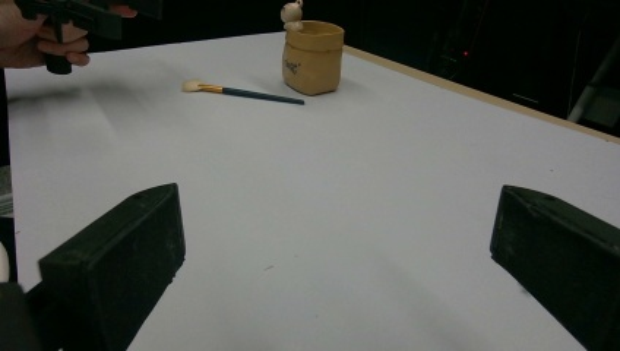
Say the depth of pixel <242, 41>. 0.625 m
I need to know if pixel <458, 53> is closer than 3.9 m to the camera. yes
depth from camera for pixel <486, 225> 0.231 m
What is the distance between the camera and pixel <329, 312>? 0.172 m
distance camera pixel <320, 313> 0.171 m
Determine whether pixel <281, 244> is positioned farther from the camera than pixel <160, 171>. no
